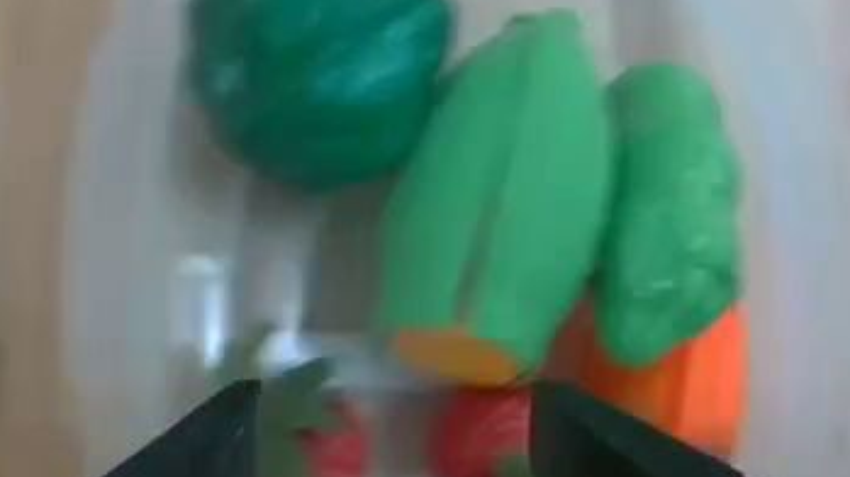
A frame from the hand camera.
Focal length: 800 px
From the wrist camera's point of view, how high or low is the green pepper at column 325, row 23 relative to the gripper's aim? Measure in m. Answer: Up 0.05 metres
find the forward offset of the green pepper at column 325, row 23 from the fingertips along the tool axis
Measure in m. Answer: 0.06 metres
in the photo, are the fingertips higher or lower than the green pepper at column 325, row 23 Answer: Lower
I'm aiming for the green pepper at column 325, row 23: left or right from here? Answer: Left
